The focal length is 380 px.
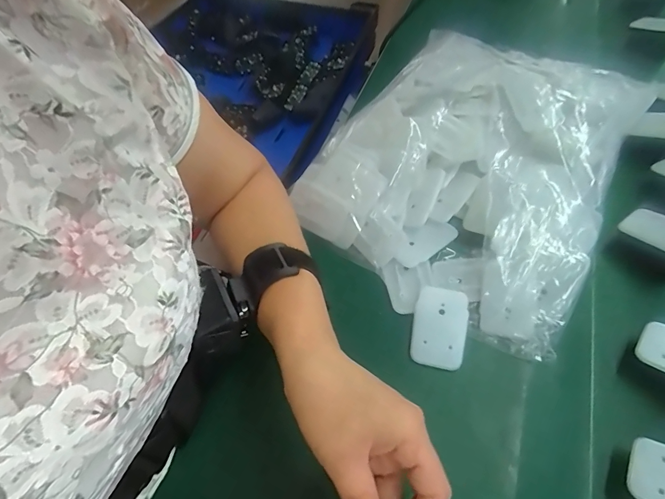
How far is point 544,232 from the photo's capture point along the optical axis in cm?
32.1

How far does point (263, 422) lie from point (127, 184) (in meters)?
0.192

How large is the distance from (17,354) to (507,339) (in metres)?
0.313

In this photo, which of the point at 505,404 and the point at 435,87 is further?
the point at 435,87

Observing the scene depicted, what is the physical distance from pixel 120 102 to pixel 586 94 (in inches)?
15.48

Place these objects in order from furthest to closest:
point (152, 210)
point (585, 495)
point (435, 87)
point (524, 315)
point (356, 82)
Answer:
point (356, 82), point (435, 87), point (524, 315), point (585, 495), point (152, 210)

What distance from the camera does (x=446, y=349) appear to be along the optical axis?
0.310 metres

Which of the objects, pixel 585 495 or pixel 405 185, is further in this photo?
pixel 405 185

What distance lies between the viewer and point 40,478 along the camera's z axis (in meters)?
0.159

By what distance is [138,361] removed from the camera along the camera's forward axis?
0.185 metres

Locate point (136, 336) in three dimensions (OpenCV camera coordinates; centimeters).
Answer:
(-9.1, 4.1, 18.5)

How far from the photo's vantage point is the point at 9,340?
0.164 meters

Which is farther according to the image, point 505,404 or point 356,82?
point 356,82

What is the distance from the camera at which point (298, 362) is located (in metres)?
0.217

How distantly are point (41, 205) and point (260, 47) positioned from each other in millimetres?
770

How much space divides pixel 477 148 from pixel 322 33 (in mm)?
610

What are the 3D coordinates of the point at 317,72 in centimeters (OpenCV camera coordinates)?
(-2.8, -35.3, 76.9)

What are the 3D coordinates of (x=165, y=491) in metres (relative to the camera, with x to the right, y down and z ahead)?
(-0.116, 0.170, 0.277)

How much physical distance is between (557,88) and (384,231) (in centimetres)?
22.3

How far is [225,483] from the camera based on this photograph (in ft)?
0.921

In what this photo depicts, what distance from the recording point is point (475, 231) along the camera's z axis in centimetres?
36.0

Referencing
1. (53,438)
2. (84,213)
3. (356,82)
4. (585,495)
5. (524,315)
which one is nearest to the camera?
(53,438)

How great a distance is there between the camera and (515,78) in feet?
1.273
